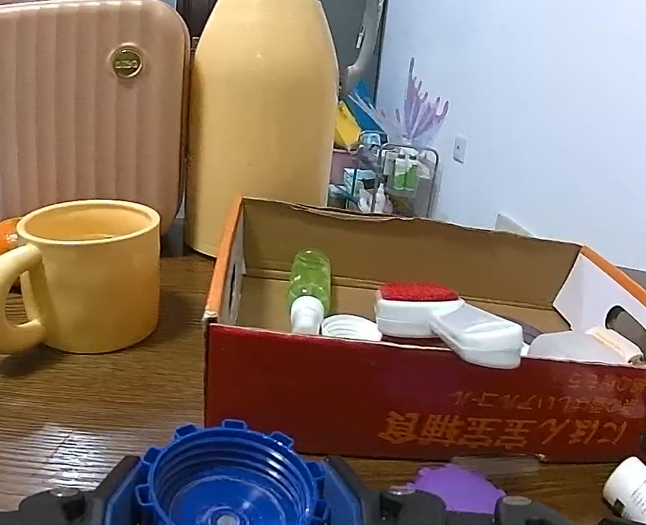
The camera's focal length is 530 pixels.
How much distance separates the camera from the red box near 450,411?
About 9.7 in.
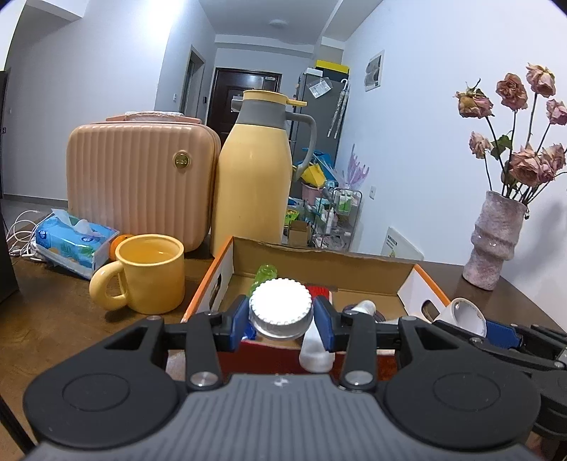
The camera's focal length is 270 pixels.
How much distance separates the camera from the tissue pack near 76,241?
About 12.4 in.
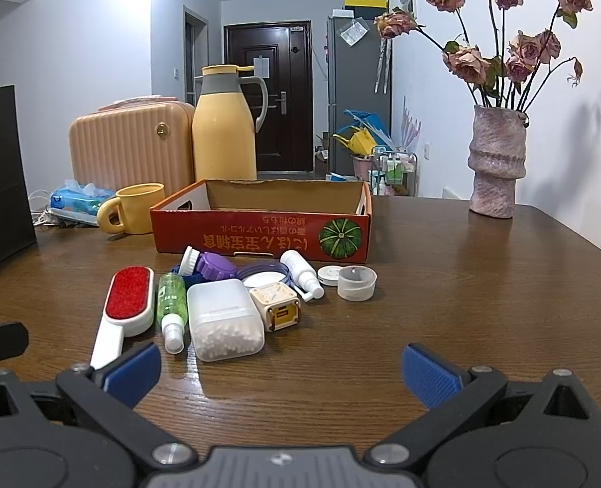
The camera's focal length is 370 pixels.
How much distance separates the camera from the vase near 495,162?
About 27.2 in.
